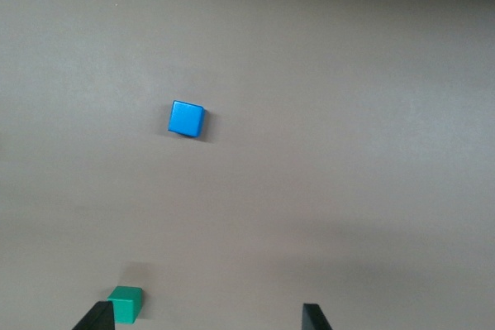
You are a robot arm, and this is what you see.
remaining stroke from the jaw tips to the blue block at (187, 115)	37.3 centimetres
wrist cam up-down from the gripper axis to the blue block at (187, 115)	up 14.6 centimetres
lateral gap from the fingertips to the blue block at (187, 115)	left 5.9 centimetres
